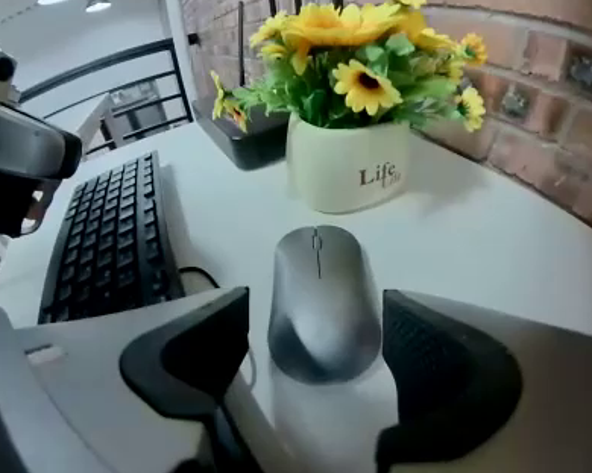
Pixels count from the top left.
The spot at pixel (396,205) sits 20.3 centimetres from the camera.
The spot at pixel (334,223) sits 19.6 centimetres from the camera.
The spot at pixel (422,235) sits 17.7 centimetres from the camera.
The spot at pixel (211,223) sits 21.1 centimetres from the camera.
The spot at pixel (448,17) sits 15.2 centimetres from the camera.
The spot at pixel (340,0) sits 15.2 centimetres from the camera.
